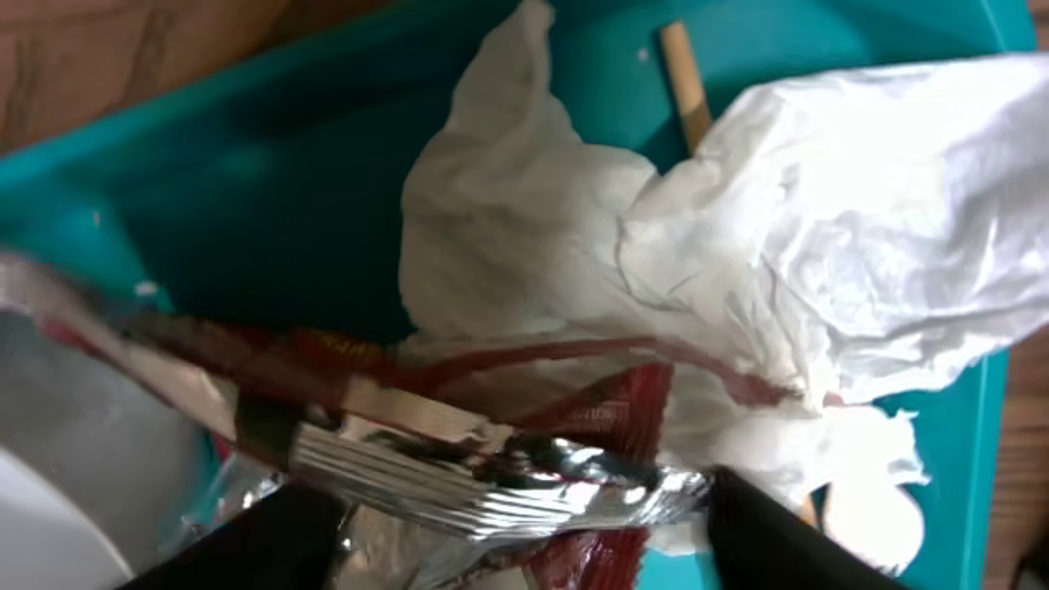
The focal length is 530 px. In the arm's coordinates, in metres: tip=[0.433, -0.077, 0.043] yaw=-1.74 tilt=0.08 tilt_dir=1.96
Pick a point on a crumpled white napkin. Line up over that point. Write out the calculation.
Crumpled white napkin: pixel (787, 246)
Where the gripper would land: (521, 484)
Gap right in the image ≈ 0.044 m
Gap up in the image ≈ 0.040 m
Image right, in the arm's axes = (cos(yaw), sin(yaw)) = (cos(-1.74), sin(-1.74)) = (-0.168, -0.986)
Image up, in the arm's axes = (-sin(yaw), cos(yaw)) = (0.986, -0.168)
Move = gap right × image right + gap up × image up = 0.044 × (-0.168, -0.986) + 0.040 × (0.986, -0.168) = (0.032, -0.050) m
Target = tip + move = (0.433, -0.077) + (0.032, -0.050) = (0.465, -0.127) m
Length of the move = √(0.032² + (-0.050)²) = 0.059 m
Lined up to begin with (within 0.02 m)? 0.059 ≥ 0.02, so no
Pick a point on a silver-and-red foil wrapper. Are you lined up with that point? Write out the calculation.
Silver-and-red foil wrapper: pixel (459, 476)
Where the gripper would land: (521, 484)
Gap right in the image ≈ -0.008 m
Gap up in the image ≈ 0.013 m
Image right, in the arm's axes = (cos(yaw), sin(yaw)) = (cos(-1.74), sin(-1.74)) = (-0.168, -0.986)
Image up, in the arm's axes = (-sin(yaw), cos(yaw)) = (0.986, -0.168)
Move = gap right × image right + gap up × image up = -0.008 × (-0.168, -0.986) + 0.013 × (0.986, -0.168) = (0.014, 0.006) m
Target = tip + move = (0.433, -0.077) + (0.014, 0.006) = (0.447, -0.071) m
Length of the move = √(0.014² + 0.006²) = 0.015 m
Lined up (within 0.02 m)? 0.015 < 0.02, so yes
